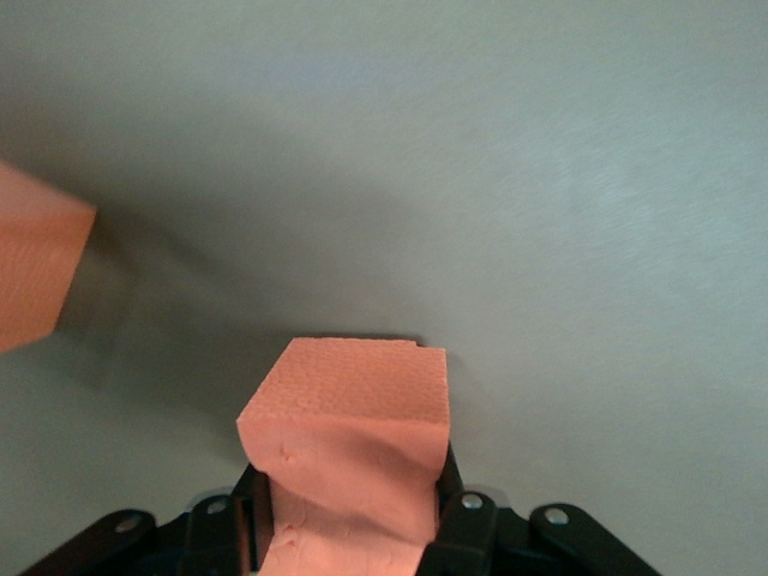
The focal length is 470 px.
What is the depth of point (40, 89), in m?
0.174
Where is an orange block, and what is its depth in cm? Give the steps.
Location: (345, 425)
Endpoints: (249, 457), (445, 457)
Apparent size = 445 - 249 = 196 px
Physical size ≈ 5.4 cm
Distance from the camera = focal length · physical size / apparent size = 470 · 5.4 / 196 = 12.9 cm
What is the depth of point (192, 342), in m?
0.192
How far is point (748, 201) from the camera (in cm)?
16.5
